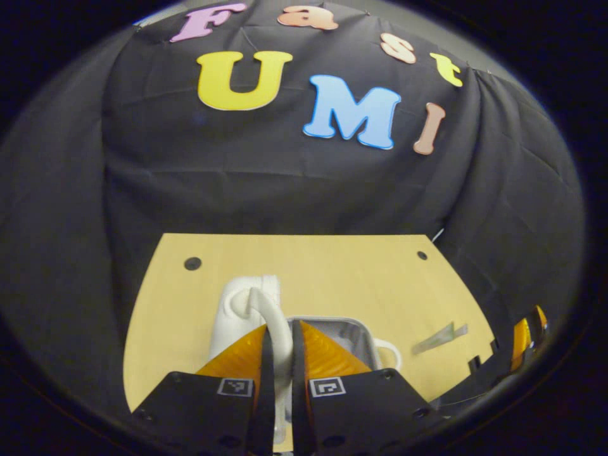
The spot at [353, 234] lies at roughly 110.1cm from the camera.
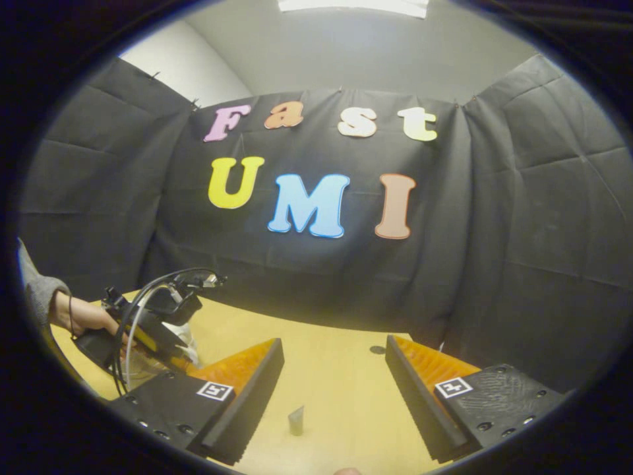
The spot at [220, 213] lies at roughly 76.8cm from the camera.
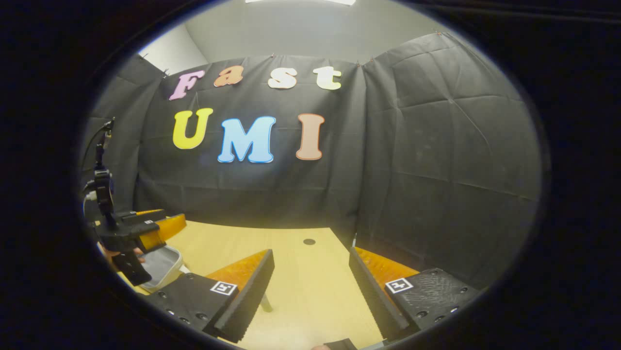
The spot at [432, 157] lies at roughly 45.9cm from the camera.
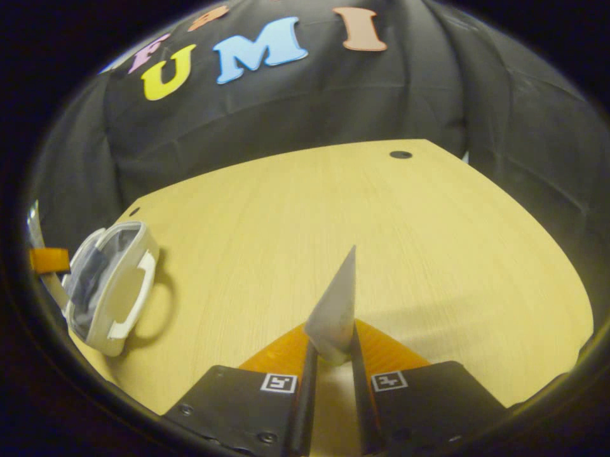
The spot at [349, 206] lies at roughly 28.2cm from the camera.
